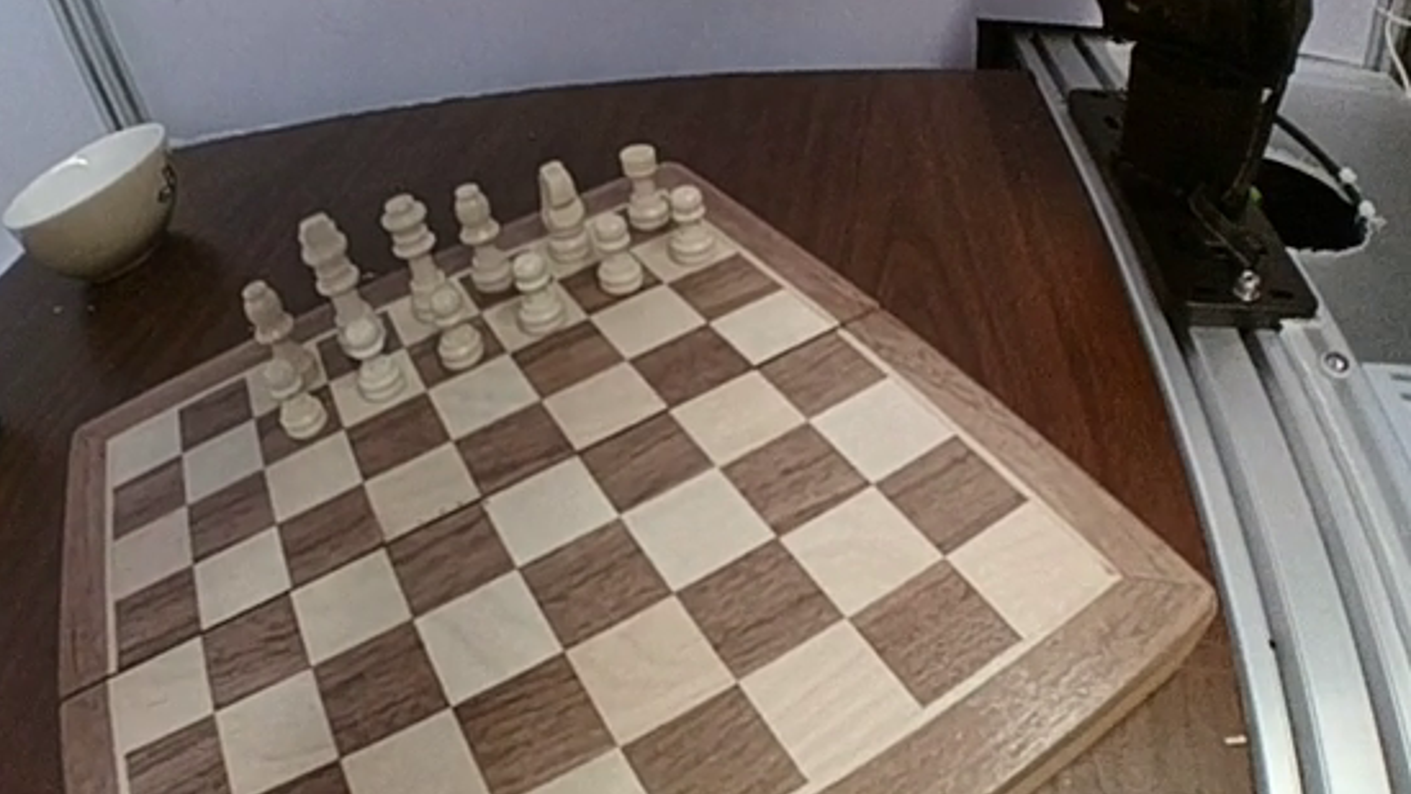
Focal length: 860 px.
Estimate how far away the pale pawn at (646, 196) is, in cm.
33.2
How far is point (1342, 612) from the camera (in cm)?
18.1
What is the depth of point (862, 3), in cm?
50.2
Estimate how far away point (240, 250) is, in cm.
45.3
